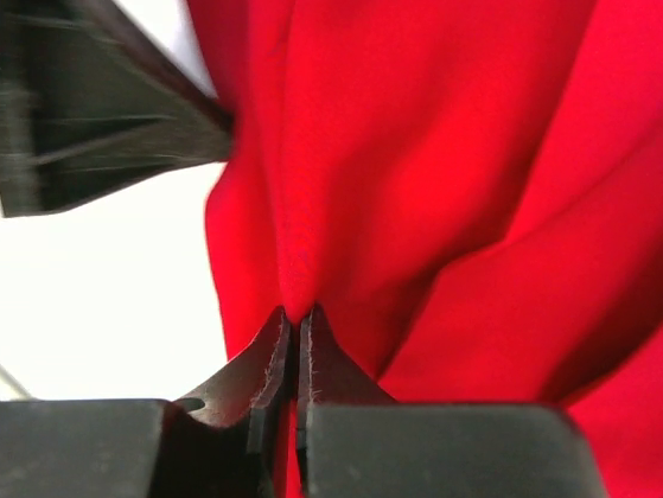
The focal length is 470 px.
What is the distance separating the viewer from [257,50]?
164 millimetres

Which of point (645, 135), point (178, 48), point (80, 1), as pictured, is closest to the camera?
point (80, 1)

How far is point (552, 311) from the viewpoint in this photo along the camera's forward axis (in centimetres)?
17.0

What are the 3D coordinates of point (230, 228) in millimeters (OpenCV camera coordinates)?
(-42, -9, 195)

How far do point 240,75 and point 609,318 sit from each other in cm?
15.8

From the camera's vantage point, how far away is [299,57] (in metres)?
0.149

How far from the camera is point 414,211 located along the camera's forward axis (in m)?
0.164

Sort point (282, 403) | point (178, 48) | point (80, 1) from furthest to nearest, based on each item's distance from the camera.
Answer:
point (178, 48), point (80, 1), point (282, 403)

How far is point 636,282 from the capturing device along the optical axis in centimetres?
16.0

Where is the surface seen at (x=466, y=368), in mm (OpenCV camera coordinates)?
(52, 46, 184)

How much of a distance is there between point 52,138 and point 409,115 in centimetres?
10.7

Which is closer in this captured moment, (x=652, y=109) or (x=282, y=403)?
(x=282, y=403)

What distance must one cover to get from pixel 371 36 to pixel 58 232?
0.663 feet

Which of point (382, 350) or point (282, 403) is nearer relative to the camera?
point (282, 403)

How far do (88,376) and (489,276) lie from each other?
0.244 metres

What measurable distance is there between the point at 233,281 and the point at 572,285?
13.1 cm

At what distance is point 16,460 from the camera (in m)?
0.031

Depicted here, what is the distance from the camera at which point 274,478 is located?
67 mm

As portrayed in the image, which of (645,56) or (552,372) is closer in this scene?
(645,56)

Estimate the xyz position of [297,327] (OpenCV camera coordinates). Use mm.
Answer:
(-9, 21, 124)

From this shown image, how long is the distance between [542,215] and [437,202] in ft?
0.111

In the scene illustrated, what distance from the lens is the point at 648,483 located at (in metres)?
0.183

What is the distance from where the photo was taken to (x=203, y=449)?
42 millimetres
